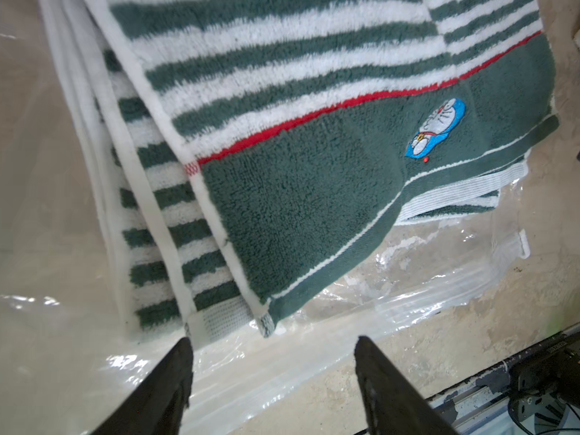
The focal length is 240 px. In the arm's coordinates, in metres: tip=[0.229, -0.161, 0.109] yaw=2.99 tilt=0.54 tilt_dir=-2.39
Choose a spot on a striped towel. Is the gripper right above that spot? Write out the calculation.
Striped towel: at (278, 127)
Going straight down, the gripper lands at: (260, 320)
Error right in the image ≈ 0.006 m
Error up in the image ≈ 0.085 m
Image right, in the arm's axes = (cos(yaw), sin(yaw)) = (cos(2.99), sin(2.99)) = (-0.989, 0.151)
Image up, in the arm's axes = (-sin(yaw), cos(yaw)) = (-0.151, -0.989)
Move = error right * image right + error up * image up = 0.006 * (-0.989, 0.151) + 0.085 * (-0.151, -0.989) = (-0.019, -0.083) m
Goal = tip + move = (0.229, -0.161) + (-0.019, -0.083) = (0.210, -0.244) m
Length of the move = sqrt((-0.019)^2 + (-0.083)^2) = 0.085 m
Lined up (within 0.02 m)? 0.085 >= 0.02, so no
